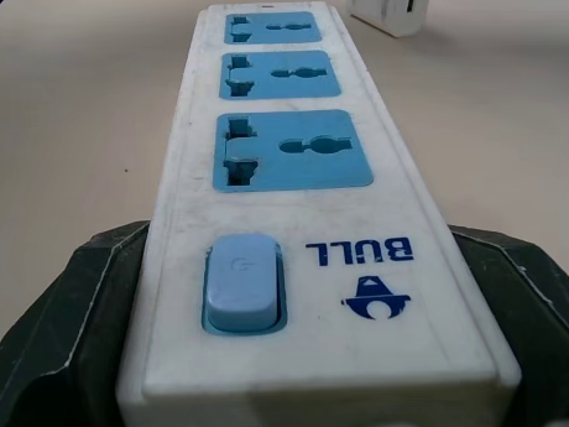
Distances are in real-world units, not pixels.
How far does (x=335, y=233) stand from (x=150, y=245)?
0.03m

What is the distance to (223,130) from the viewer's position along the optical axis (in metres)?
0.11

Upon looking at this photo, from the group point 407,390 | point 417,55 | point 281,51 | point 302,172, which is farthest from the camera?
point 417,55

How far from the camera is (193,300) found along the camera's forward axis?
6.9cm

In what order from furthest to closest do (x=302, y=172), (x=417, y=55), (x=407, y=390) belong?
1. (x=417, y=55)
2. (x=302, y=172)
3. (x=407, y=390)

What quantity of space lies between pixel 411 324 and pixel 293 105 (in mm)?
68

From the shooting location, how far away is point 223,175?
94mm

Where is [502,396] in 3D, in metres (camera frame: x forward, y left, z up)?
(0.064, -0.028, -0.023)

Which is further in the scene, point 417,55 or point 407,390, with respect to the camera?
point 417,55

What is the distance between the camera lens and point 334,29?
16.0 centimetres

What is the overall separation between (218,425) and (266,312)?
0.01 m

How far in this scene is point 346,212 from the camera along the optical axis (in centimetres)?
8.4

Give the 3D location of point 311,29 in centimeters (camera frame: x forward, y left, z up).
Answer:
(16.0, -0.9, 6.1)

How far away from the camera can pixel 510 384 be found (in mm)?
63

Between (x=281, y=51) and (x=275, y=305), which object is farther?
(x=281, y=51)

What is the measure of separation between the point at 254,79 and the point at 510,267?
0.271 ft

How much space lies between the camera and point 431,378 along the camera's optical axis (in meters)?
0.06

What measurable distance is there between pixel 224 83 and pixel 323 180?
51 millimetres

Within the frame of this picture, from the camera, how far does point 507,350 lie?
6.6cm

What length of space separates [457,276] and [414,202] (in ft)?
0.06

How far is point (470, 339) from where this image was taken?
66 mm

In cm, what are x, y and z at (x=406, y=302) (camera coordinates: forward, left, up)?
(7.0, -1.7, -1.2)

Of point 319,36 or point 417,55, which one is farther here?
point 417,55
